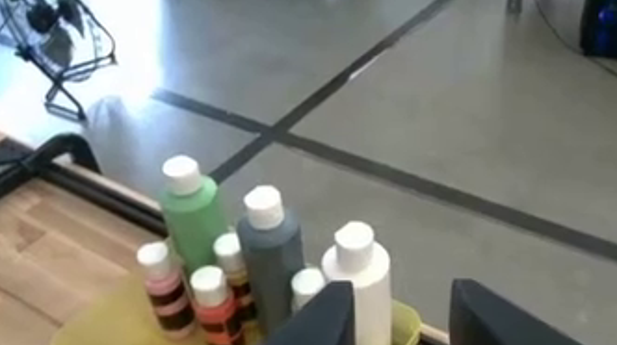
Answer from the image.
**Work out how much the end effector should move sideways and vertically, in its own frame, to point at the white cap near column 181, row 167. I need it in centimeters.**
left by 15.4 / down by 8.8

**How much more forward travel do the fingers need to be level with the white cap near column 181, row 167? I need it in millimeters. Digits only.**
375

